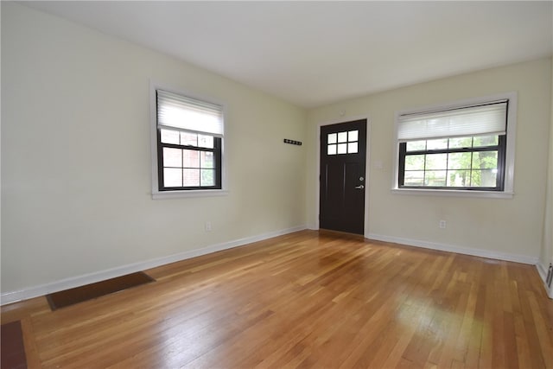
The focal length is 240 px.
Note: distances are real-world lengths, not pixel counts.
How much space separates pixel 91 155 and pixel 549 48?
17.0ft

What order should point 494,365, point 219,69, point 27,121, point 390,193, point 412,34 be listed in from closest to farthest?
point 494,365 → point 27,121 → point 412,34 → point 219,69 → point 390,193

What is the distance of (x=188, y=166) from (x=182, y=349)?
7.51 feet

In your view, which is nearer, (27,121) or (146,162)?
(27,121)

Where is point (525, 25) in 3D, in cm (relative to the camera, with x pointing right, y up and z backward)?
(245, 156, -235)

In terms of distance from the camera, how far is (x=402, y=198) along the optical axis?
4.04 meters

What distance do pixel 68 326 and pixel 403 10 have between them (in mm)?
3731

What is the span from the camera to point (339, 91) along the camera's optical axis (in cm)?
412

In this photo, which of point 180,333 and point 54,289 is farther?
point 54,289

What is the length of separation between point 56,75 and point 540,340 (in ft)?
14.4

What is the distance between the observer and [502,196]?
3199 mm

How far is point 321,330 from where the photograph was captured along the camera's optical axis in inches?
67.2

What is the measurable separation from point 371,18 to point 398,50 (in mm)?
774

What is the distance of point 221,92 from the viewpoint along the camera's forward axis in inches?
141

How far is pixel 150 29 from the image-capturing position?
2461 mm

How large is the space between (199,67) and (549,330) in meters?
4.31

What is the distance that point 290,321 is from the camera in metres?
1.81

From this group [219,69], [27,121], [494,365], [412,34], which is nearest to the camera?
[494,365]

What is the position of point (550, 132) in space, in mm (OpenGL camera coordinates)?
(3263, 617, -2848)

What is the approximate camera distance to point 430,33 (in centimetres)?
246

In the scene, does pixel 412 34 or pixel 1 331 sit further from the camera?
pixel 412 34

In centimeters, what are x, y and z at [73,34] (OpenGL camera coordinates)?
(-197, 145, -232)

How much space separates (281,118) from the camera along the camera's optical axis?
4.61 metres
